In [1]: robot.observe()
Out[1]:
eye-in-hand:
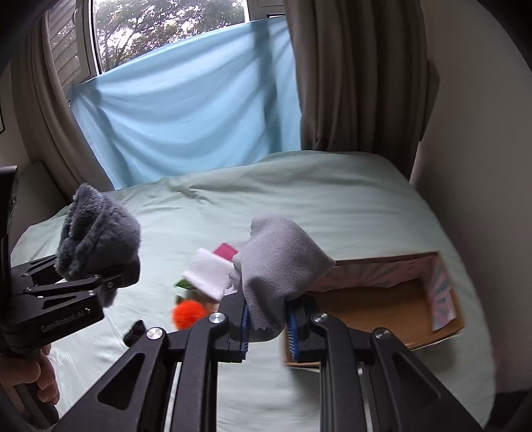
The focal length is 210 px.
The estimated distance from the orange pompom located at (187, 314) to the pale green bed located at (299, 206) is 38 cm.
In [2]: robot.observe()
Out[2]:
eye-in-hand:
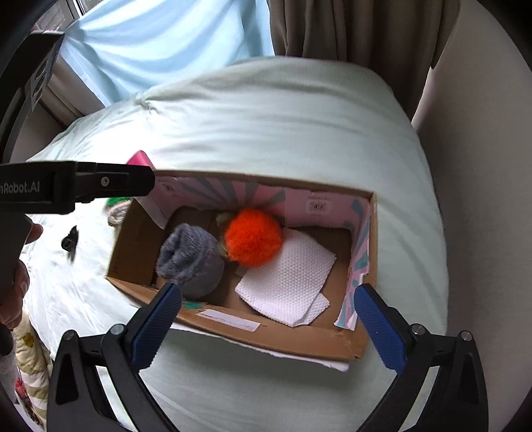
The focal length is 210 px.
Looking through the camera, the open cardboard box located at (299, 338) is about 17 cm away.
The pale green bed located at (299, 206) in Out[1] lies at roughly 54 cm from the camera.
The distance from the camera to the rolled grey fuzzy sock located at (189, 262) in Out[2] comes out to 21 cm.
